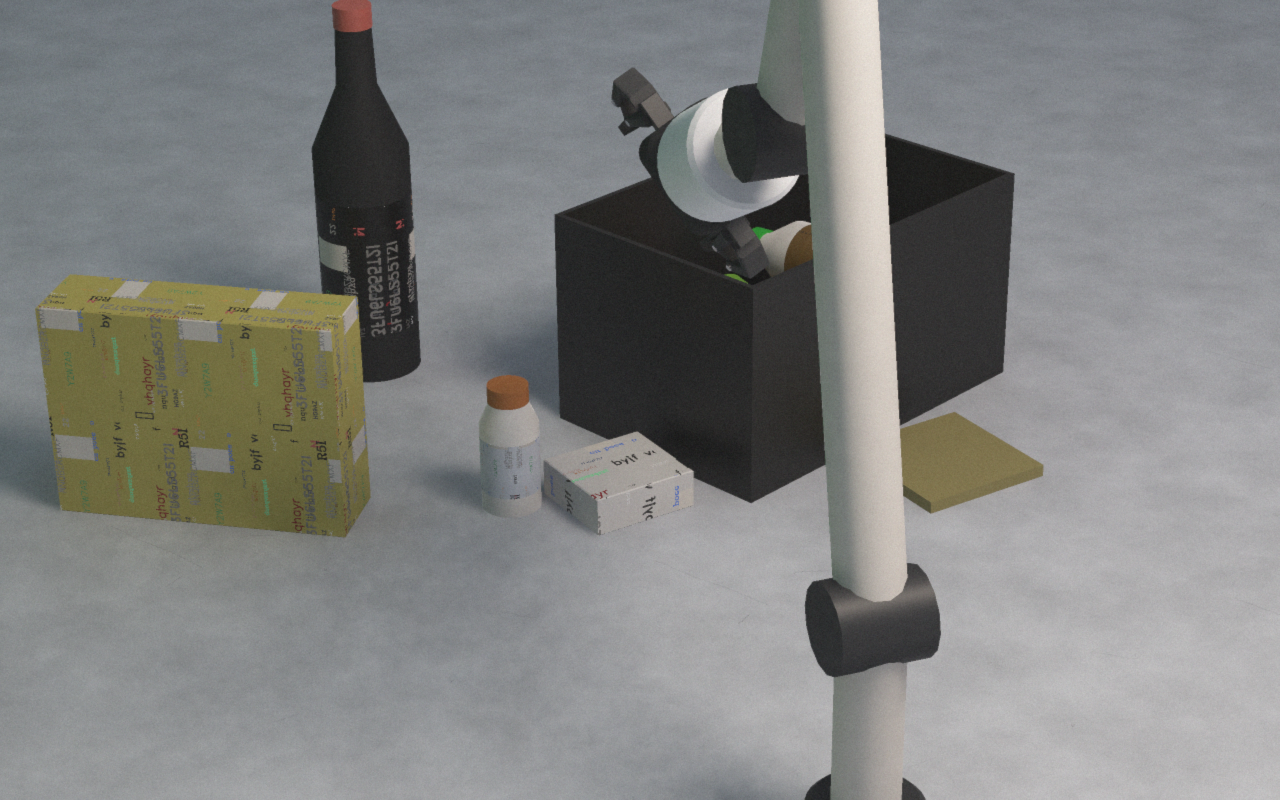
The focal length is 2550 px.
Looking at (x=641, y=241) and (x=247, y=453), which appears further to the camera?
(x=641, y=241)

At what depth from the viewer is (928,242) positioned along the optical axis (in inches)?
75.26

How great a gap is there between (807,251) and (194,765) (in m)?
0.67

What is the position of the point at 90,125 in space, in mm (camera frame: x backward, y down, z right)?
(-2575, -277, -555)

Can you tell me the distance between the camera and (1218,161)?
2452mm

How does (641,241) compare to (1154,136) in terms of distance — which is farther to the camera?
(1154,136)

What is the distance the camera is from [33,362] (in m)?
2.08

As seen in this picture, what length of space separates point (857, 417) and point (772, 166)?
0.479ft

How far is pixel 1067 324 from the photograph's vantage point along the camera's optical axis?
83.54 inches

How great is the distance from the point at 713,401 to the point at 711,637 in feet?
0.73

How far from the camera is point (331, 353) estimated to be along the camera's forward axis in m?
1.75

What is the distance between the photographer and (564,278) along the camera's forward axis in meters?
1.92

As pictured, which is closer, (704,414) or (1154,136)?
(704,414)

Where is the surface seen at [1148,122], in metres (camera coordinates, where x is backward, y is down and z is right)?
(-2.550, -0.277, 0.508)

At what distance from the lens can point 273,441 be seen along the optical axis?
5.868ft

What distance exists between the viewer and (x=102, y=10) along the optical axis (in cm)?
291.3

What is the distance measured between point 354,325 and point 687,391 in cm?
24.9

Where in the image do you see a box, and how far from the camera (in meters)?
(206, 403), 1.786 meters
